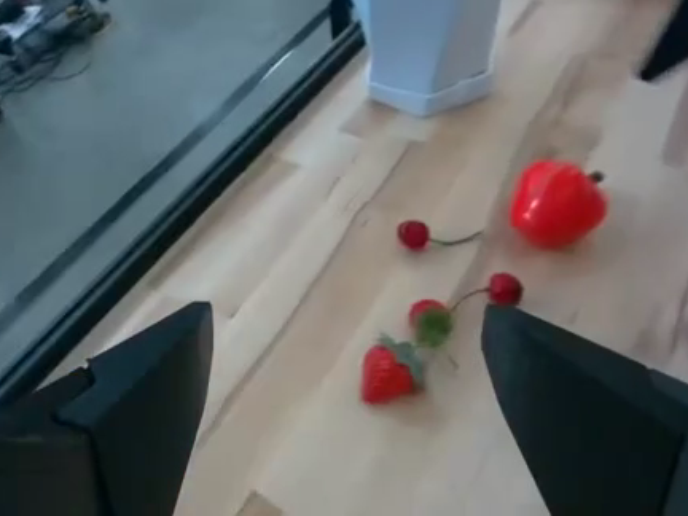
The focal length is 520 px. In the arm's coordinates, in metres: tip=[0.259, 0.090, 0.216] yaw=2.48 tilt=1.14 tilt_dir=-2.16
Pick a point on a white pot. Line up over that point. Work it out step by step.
White pot: at (426, 26)
Where the gripper would land: below the image
Error right in the image ~ 0.078 m
Error up in the image ~ 0.361 m
Image right, in the arm's axes = (cos(yaw), sin(yaw)) = (cos(2.48), sin(2.48)) = (-0.789, 0.614)
Image up, in the arm's axes = (-sin(yaw), cos(yaw)) = (-0.614, -0.789)
Move = error right * image right + error up * image up = 0.078 * (-0.789, 0.614) + 0.361 * (-0.614, -0.789) = (-0.283, -0.237) m
Goal = tip + move = (0.259, 0.090) + (-0.283, -0.237) = (-0.024, -0.147) m
Length of the move = sqrt((-0.283)**2 + (-0.237)**2) = 0.369 m
Already lined up (within 0.02 m)? 0.369 >= 0.02, so no
